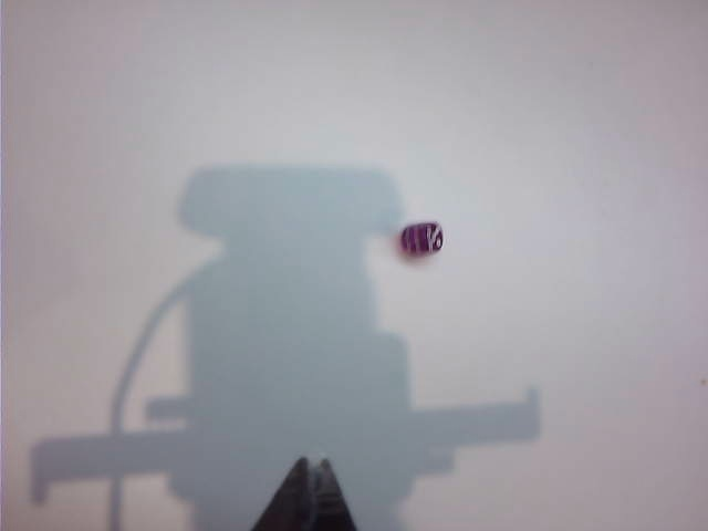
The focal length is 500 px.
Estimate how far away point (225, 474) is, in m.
0.190
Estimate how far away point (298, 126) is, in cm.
21.2
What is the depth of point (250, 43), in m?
0.212
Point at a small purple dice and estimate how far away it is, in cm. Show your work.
Location: (422, 238)
Opposite edges: (401, 238), (441, 238)
Span in the image = 441 - 401 = 40 px
True span: about 1.7 cm
Depth = focal length * true span / span in the image = 500 * 1.7 / 40 = 21.2 cm
